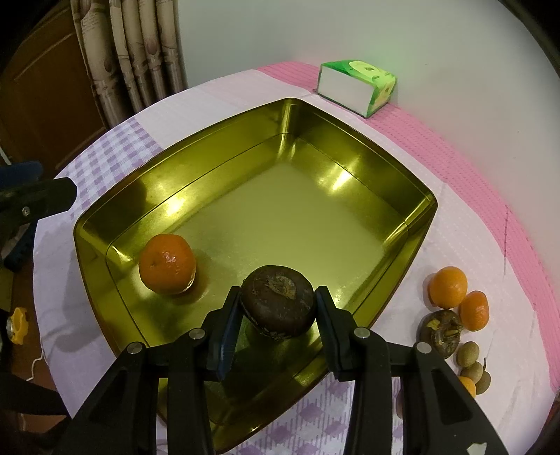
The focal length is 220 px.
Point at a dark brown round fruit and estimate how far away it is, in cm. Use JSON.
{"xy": [279, 303], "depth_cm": 9.1}
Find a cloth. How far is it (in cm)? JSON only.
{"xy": [242, 93], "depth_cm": 27.5}
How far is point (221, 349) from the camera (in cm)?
6.7
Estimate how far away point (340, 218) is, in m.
0.179
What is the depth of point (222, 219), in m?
0.169
